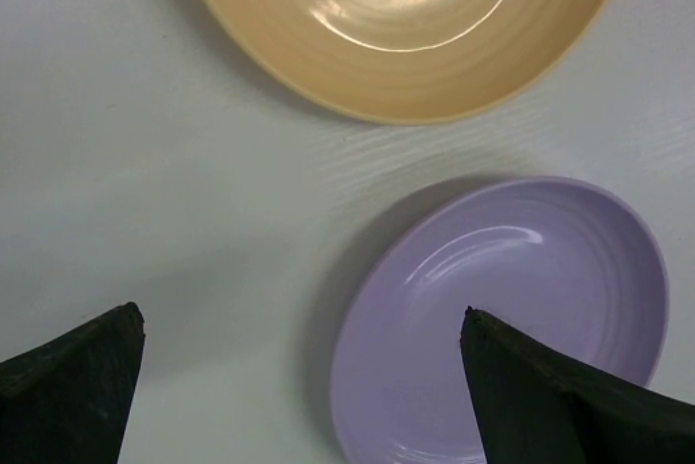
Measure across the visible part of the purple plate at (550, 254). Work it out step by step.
True size ≈ 19.4 cm
Opposite edges: (346, 455), (638, 218)
Size in the image = √((638 − 346)² + (455 − 218)²) = 376 px
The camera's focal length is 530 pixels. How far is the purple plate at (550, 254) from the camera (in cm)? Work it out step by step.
Depth = focal length × true size / size in the image = 530 × 19.4 / 376 = 27.3 cm
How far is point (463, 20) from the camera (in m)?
0.232
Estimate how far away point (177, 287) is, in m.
0.244
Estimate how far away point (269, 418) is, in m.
0.279
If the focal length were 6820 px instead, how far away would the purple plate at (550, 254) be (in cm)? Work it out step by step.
Depth = focal length × true size / size in the image = 6820 × 19.4 / 376 = 351.9 cm
